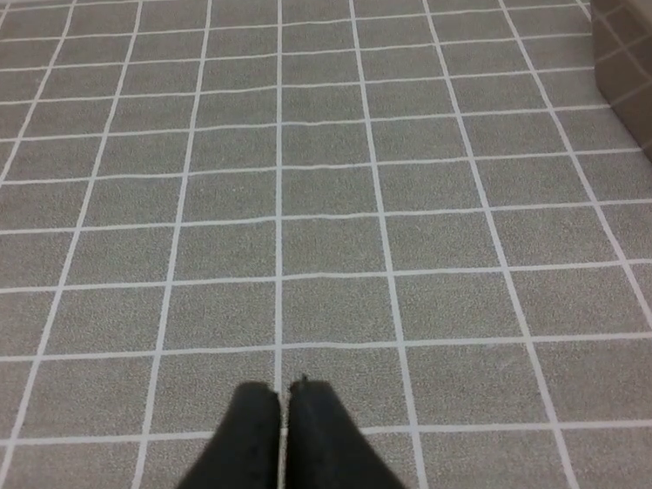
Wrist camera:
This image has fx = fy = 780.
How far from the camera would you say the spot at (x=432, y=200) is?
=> Looks like 371 mm.
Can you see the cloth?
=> Yes.
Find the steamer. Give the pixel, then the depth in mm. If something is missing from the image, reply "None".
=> None
